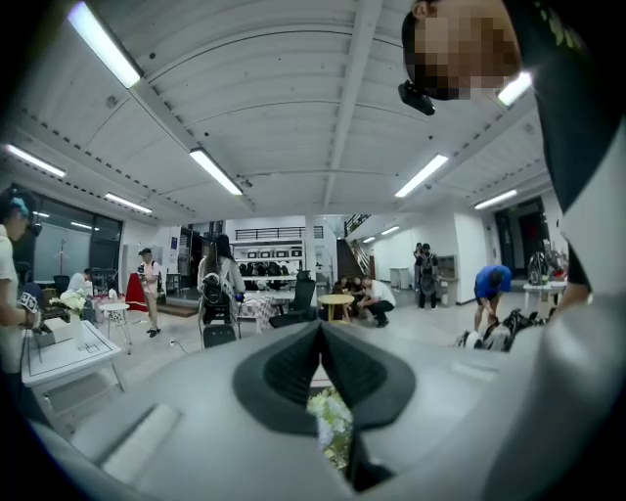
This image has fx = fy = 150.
Which has more distance from the camera: point [290, 322] or point [237, 287]? Tell me briefly.
Point [290, 322], I'd say.
What distance is point [407, 275] from the camera at? Tell me briefly.
It's about 4.52 m away.
is point [440, 233] closer than 1 m to the camera
no
what is distance of point [272, 146] to the camera
Tell me briefly.
1.75 m.
Which one's nearer, point [376, 136] or point [344, 234]? Tell me briefly.
Point [376, 136], I think.
What distance separates point [407, 275] from point [376, 136]? Tell me briefly.
Looks like 4.39 m.
What's the distance between point [290, 322] and point [272, 146]? Tell me briefly.
Looks like 2.45 m.
